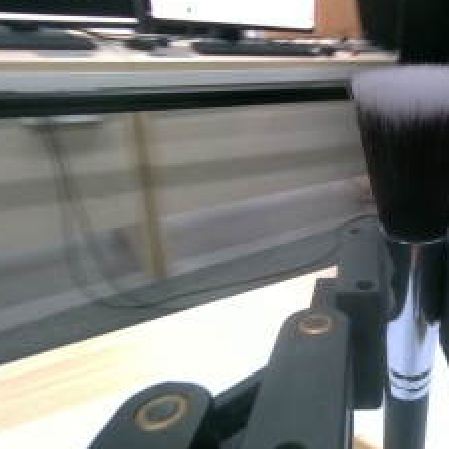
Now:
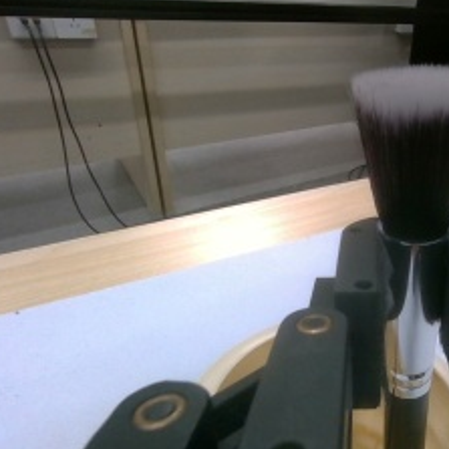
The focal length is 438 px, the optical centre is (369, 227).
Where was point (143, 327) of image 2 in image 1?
hidden
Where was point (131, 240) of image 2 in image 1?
[144, 339]
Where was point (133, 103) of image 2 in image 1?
[132, 176]
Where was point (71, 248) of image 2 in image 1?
[91, 350]
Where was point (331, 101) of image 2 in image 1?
[320, 163]
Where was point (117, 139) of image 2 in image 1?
[116, 210]
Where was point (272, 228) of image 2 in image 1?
[269, 319]
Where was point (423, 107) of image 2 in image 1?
moved
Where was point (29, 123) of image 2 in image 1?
[32, 200]
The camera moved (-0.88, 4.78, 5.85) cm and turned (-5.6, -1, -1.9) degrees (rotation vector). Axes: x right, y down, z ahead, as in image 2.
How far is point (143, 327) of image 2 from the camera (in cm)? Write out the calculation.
Same point in image 1: hidden, so can't triangulate
Estimated depth ≈ 27.0 cm
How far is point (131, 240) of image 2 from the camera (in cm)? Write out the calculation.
Same point in image 1: (144, 339)
Lens distortion: small
Corrected for the turn = (144, 339) rotated by (5.6, 1, 1.9) degrees = (155, 286)
Shift in y = 286 − 240 = 46 px
Pixels from centre = 286 − 227 = 59 px
Depth = (focal length × move down − pixels from centre × move ahead) ÷ shift = (438 × 4.78 − 59 × 5.85) ÷ 46 = (2093.64 − 345.15) ÷ 46 = 1748.49 ÷ 46 = 38.0 cm
